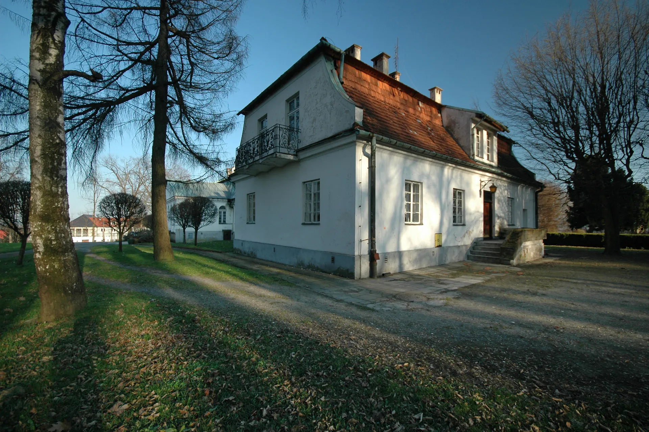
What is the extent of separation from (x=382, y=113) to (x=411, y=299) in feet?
22.5

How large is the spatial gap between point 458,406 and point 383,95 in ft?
36.9

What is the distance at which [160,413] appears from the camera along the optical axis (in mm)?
2492

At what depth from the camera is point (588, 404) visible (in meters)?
2.73

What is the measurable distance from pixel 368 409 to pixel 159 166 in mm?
10510

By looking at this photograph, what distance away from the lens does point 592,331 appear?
15.4 ft

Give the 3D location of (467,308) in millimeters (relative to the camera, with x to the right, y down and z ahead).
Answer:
(2831, 1827, 6012)

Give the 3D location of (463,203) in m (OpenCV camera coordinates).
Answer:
(6.00, -0.55, 13.14)

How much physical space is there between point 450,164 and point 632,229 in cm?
2417

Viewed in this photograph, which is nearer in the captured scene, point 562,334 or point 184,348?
point 184,348

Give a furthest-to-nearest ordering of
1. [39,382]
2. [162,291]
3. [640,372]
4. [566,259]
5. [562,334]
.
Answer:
[566,259], [162,291], [562,334], [640,372], [39,382]

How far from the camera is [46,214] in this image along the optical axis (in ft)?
13.8

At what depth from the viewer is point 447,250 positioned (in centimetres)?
1212

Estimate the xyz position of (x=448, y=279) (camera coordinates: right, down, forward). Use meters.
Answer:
(3.67, 1.88, 9.02)

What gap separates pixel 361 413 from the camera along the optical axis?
2574mm

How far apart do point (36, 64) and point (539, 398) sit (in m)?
7.31

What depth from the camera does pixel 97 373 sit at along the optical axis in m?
3.02

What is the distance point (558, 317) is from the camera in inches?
211

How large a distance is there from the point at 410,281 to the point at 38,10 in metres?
9.24

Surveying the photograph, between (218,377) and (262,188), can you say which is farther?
(262,188)

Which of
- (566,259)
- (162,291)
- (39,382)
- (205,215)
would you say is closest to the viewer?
(39,382)

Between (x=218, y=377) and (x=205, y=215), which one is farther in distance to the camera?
(x=205, y=215)

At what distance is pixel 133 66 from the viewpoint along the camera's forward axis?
10.4m
